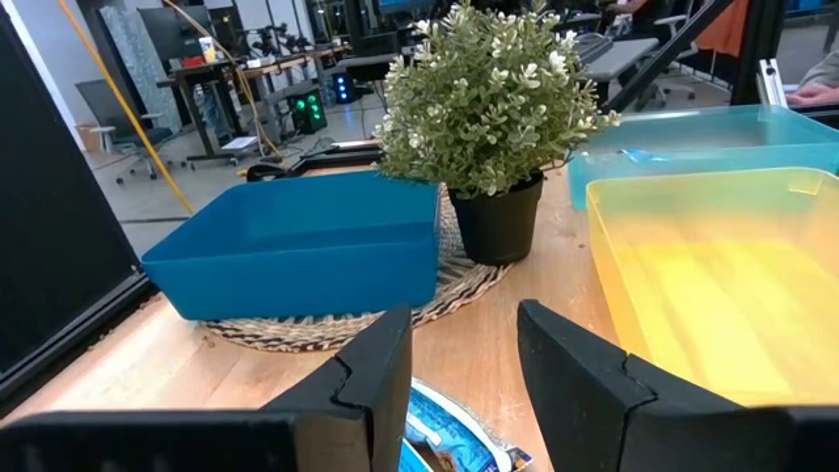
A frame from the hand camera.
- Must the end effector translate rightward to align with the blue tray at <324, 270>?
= No
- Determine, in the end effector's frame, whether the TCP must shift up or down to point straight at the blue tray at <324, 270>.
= down
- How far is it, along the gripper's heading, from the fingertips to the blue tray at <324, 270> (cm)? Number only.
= 21.5
